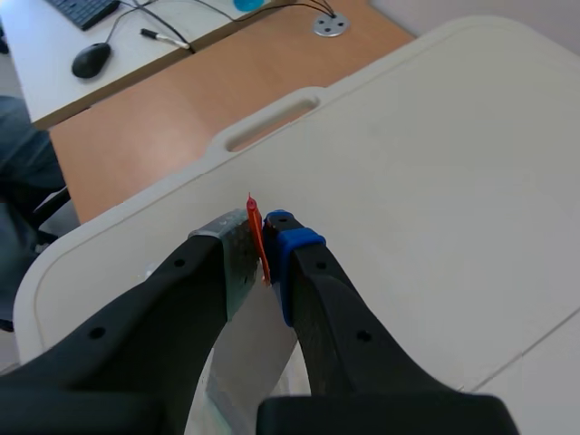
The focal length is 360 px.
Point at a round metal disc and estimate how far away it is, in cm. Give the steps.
Pixel: (326, 24)
Endpoints: (313, 25), (348, 25)
Span in pixels = 348 − 313 = 35 px
True span ≈ 7.3 cm
Depth = focal length × true span ÷ span in pixels = 360 × 7.3 ÷ 35 = 75.1 cm
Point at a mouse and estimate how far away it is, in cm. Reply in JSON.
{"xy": [89, 61], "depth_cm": 73.7}
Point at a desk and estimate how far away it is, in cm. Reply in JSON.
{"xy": [41, 76], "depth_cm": 77.2}
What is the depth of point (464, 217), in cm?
27.0
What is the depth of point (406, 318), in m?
0.243
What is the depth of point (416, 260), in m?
0.260
